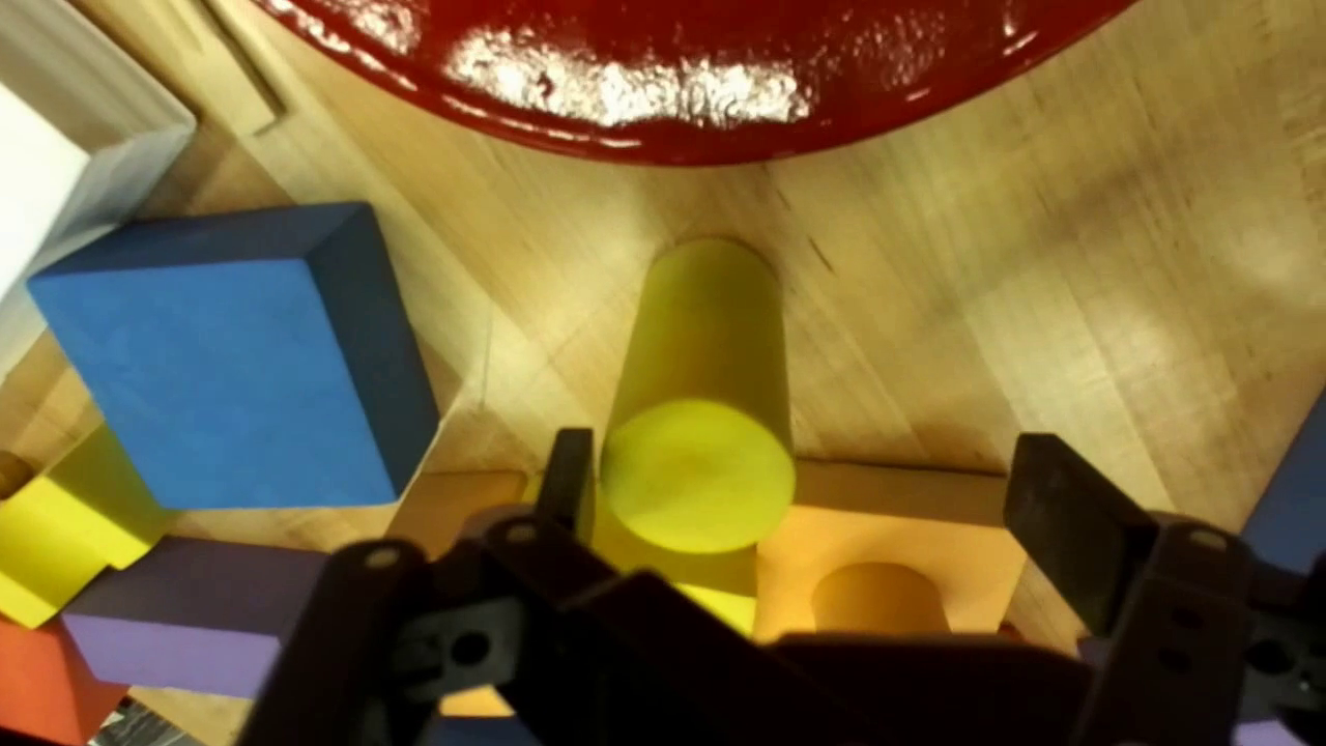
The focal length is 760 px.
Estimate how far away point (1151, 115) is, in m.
0.172
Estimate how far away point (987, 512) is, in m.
0.216
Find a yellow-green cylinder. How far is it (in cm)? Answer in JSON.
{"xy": [699, 478], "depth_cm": 14.4}
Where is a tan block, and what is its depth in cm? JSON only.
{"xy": [978, 548], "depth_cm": 21.5}
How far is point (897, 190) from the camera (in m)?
0.187
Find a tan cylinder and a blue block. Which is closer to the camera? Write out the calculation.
Tan cylinder: pixel (874, 602), depth ≈ 21.4 cm
Blue block: pixel (238, 382), depth ≈ 19.2 cm
Comparison: 19.2 < 21.4
Closer: blue block
